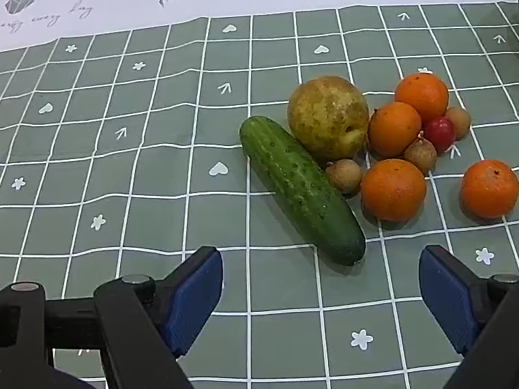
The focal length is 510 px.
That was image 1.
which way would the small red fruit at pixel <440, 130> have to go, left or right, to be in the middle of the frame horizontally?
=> left
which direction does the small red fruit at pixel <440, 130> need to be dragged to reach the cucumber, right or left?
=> left
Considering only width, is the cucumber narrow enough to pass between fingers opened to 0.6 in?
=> no
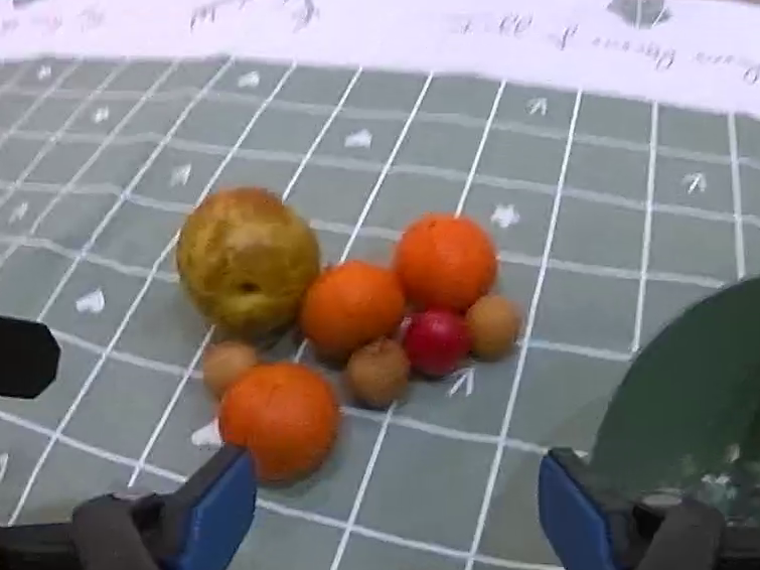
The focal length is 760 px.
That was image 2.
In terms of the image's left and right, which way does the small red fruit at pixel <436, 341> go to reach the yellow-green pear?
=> left
